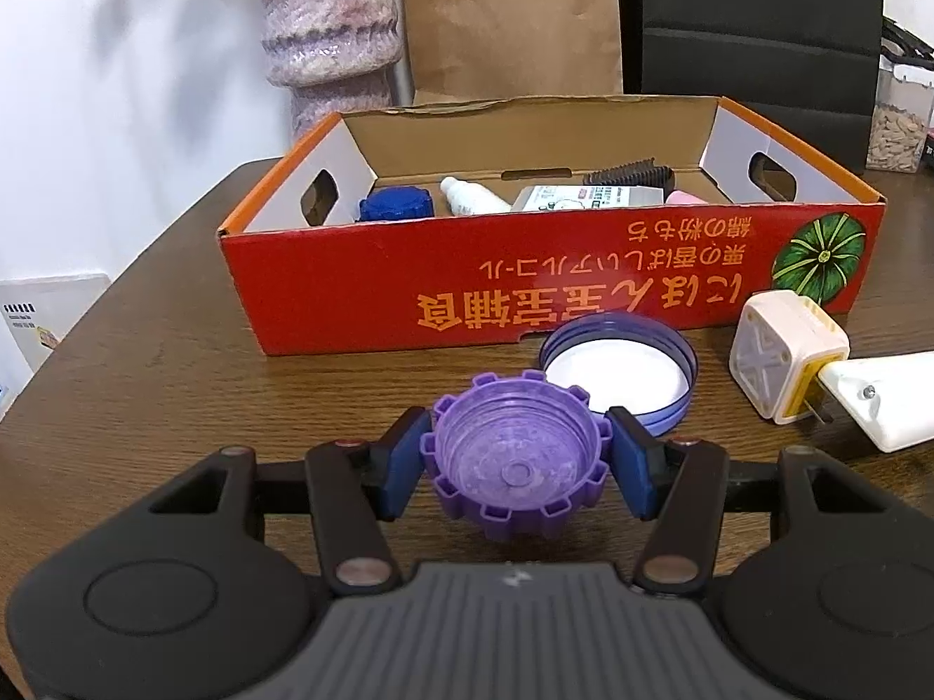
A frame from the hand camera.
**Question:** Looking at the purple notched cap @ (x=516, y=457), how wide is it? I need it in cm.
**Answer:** about 4.7 cm

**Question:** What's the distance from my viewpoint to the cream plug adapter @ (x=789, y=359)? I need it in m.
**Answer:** about 0.177 m

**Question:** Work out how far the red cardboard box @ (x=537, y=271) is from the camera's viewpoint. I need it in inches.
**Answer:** about 8.8 in

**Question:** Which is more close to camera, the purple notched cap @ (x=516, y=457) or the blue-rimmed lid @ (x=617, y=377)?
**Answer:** the purple notched cap

